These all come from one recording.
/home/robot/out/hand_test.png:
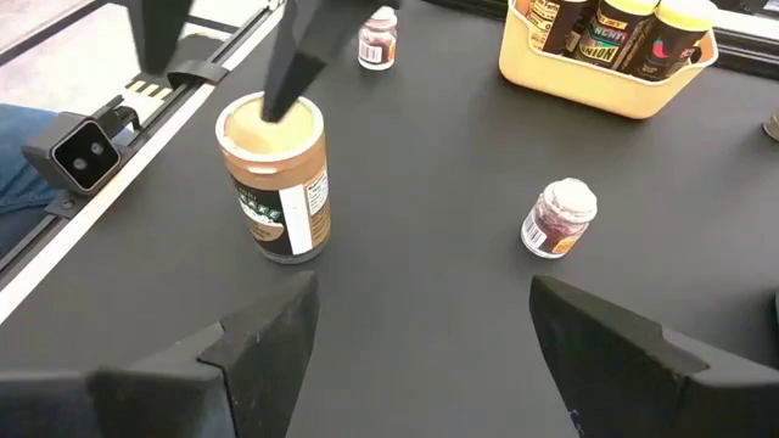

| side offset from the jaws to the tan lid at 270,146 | 7 cm to the left |
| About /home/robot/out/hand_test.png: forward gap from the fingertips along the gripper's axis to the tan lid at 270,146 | 11 cm |
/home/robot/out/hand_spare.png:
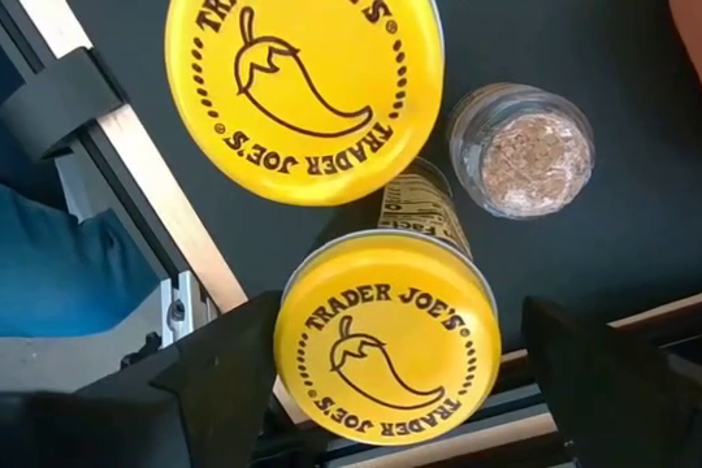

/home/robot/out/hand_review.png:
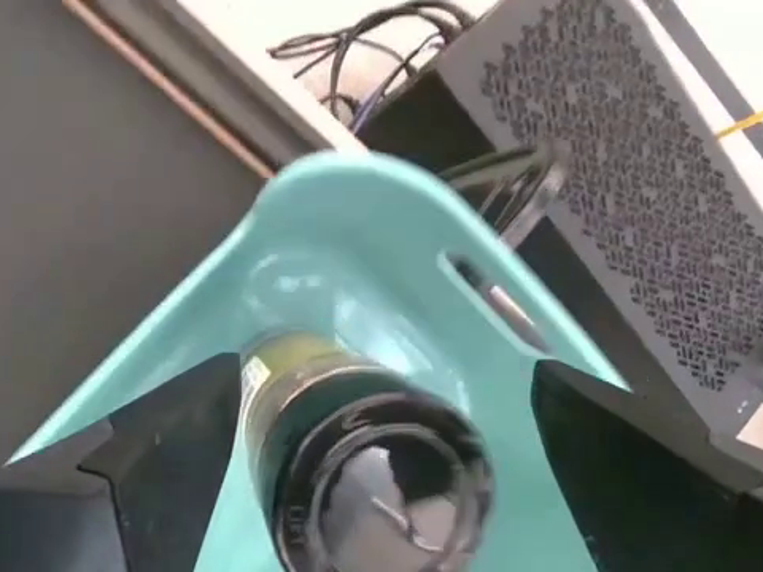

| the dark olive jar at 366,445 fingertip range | 2 cm |
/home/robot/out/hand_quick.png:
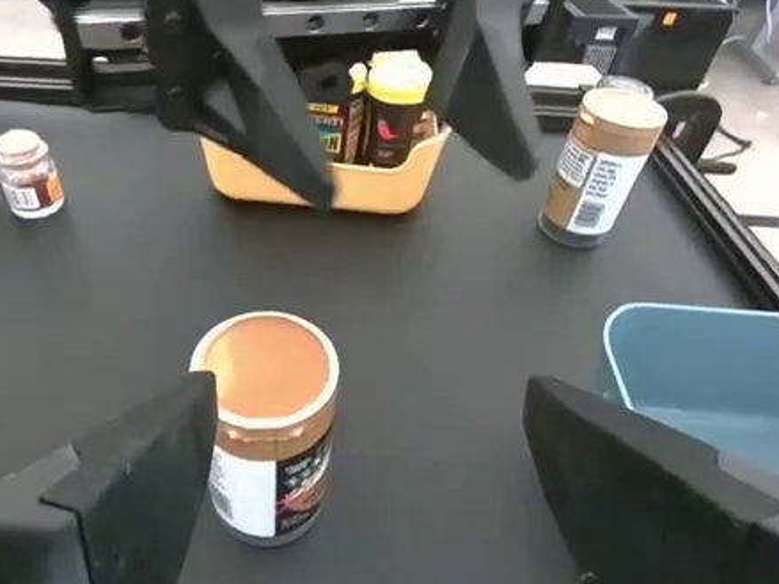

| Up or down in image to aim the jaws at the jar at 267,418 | Down |
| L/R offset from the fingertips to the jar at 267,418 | 3 cm to the left |
